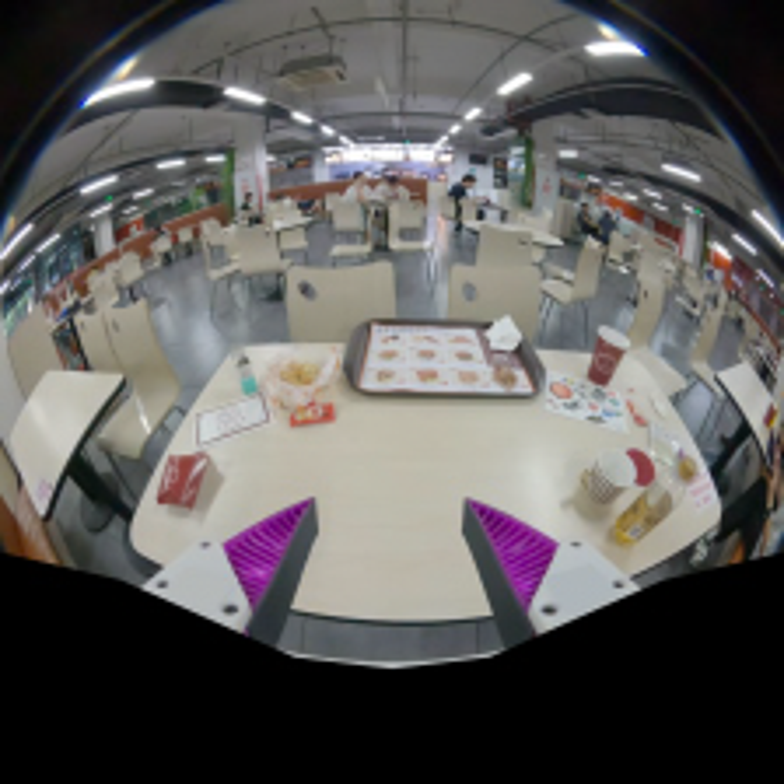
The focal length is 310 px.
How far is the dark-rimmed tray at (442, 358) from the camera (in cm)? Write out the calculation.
Real span ≈ 43.0 cm
Edge pixels: (348, 355), (537, 361)
Apparent span = √((537 - 348)² + (361 - 355)²) = 189 px
Distance from the camera = focal length × real span / apparent span = 310 × 43.0 / 189 = 70.5 cm
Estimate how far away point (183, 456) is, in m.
0.407
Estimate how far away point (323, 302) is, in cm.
91.6
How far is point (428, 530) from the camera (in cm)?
38.1
